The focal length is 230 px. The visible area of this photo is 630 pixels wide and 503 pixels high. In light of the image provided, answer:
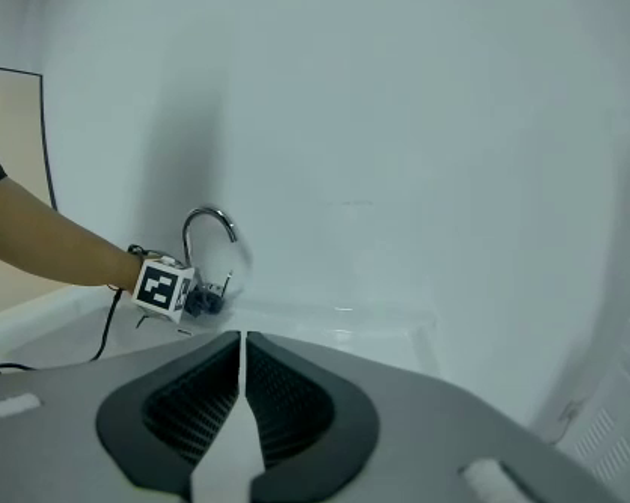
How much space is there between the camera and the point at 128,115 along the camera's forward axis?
0.437 meters

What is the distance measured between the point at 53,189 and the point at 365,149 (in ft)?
4.133

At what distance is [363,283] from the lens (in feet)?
1.590

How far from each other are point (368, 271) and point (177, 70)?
675 millimetres

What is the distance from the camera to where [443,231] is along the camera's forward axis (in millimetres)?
437

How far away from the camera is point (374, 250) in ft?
1.519

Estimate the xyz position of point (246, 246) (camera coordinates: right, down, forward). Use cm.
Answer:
(-15.4, -1.0, 49.7)

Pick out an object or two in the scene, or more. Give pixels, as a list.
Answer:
- faucet (187, 237)

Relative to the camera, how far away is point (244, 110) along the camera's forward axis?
16.34 inches

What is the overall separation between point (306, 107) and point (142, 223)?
1.828ft

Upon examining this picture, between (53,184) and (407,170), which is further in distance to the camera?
(53,184)

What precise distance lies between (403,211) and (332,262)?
0.170m

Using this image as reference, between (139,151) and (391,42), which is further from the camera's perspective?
(139,151)

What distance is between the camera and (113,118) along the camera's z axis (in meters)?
0.442

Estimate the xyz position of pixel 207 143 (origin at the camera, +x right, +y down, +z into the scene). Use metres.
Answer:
(-0.241, -0.251, 0.444)

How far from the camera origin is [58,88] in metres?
0.409

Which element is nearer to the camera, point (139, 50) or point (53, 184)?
point (139, 50)

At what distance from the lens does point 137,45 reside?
1.213 feet
